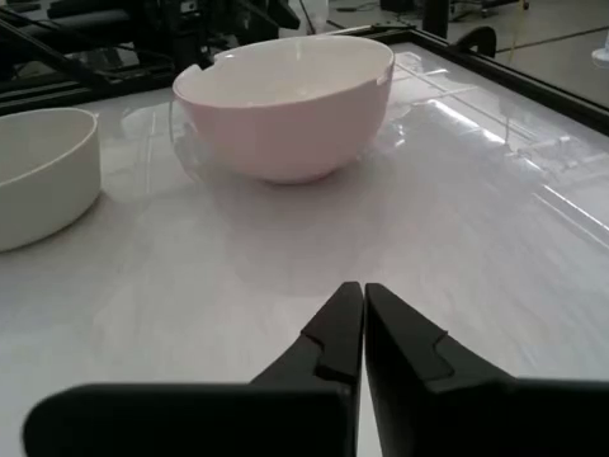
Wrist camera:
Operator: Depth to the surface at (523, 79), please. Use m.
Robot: 0.539 metres.
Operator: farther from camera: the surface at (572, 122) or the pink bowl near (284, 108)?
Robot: The surface at (572, 122).
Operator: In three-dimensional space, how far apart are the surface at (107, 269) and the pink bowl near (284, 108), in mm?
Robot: 184 millimetres.
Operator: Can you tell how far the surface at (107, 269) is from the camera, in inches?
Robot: 12.6 inches.
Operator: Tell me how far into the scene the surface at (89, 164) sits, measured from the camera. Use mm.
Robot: 361 millimetres.
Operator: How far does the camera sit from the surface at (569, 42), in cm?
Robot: 304.0 centimetres.
